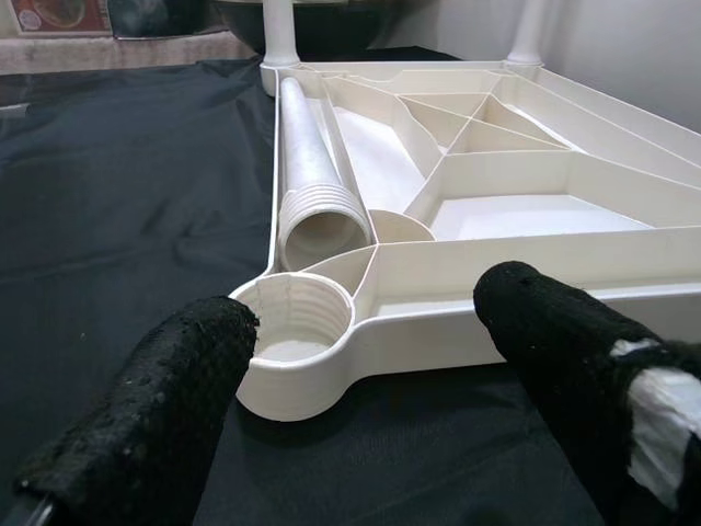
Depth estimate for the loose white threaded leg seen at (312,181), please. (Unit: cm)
24 cm
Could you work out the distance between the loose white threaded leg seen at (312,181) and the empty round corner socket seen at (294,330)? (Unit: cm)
9 cm
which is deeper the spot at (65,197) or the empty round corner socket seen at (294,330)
the spot at (65,197)
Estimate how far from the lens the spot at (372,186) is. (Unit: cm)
34 cm
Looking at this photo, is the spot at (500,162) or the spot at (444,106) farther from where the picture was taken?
the spot at (444,106)
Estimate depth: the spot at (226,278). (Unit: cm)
25 cm
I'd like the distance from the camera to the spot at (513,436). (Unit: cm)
17 cm
